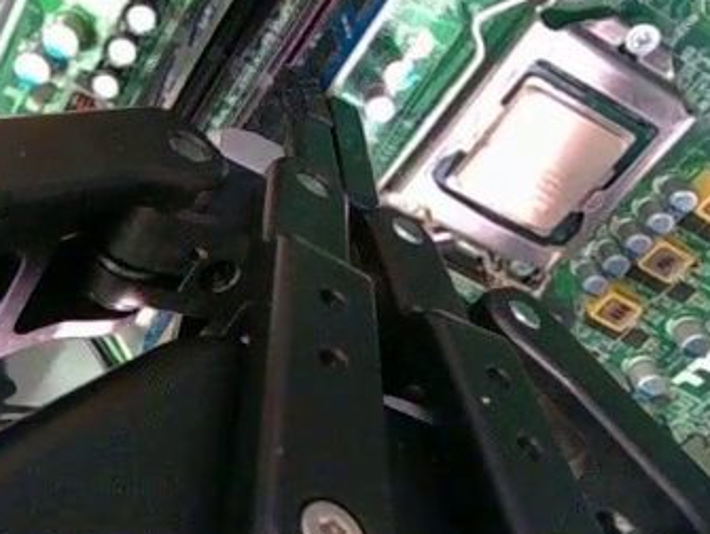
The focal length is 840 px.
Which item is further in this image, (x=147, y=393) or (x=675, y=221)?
(x=675, y=221)

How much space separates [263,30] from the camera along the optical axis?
17.7 centimetres

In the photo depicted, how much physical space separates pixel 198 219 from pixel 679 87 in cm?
12.8

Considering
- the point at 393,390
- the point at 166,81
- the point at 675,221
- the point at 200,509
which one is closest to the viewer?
the point at 200,509

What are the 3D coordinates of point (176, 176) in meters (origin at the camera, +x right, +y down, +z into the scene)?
(-0.024, -0.012, 0.111)

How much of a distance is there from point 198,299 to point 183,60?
7.3 cm

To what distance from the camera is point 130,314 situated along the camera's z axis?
0.384 ft

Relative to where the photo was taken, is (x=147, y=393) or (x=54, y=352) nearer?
(x=147, y=393)

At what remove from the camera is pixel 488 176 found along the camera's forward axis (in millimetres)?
200

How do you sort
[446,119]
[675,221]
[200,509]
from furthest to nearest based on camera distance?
[675,221], [446,119], [200,509]

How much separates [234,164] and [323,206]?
1.7 centimetres

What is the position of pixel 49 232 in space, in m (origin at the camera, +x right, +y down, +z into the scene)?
(-0.037, -0.004, 0.098)

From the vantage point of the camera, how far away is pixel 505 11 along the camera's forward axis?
180mm

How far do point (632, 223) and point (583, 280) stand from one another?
19 millimetres

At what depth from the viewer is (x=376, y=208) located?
0.139m

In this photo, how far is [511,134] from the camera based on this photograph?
0.634ft

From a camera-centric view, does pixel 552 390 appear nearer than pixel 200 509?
No

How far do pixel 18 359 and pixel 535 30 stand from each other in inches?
6.84

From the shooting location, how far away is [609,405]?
117 mm

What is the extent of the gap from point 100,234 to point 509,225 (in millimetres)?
123

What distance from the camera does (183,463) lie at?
0.076 metres

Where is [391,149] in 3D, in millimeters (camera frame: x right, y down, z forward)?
(8, -28, 199)

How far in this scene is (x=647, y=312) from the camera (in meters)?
0.235
